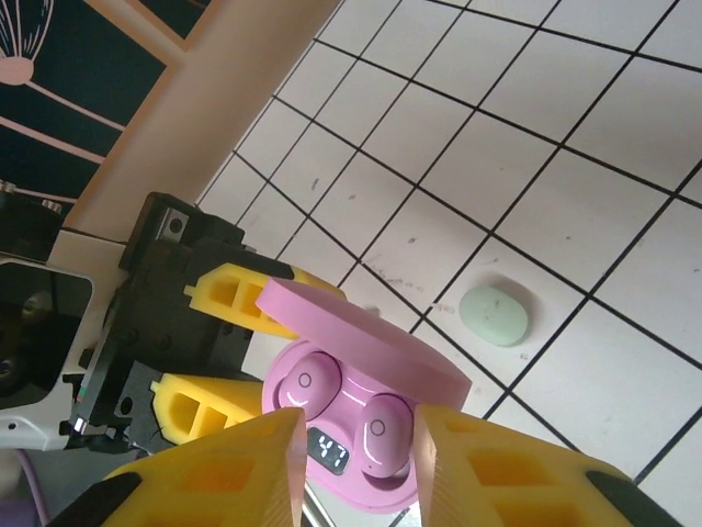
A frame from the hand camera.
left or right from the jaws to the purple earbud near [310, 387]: Left.
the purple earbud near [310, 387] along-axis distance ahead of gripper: 29 mm.
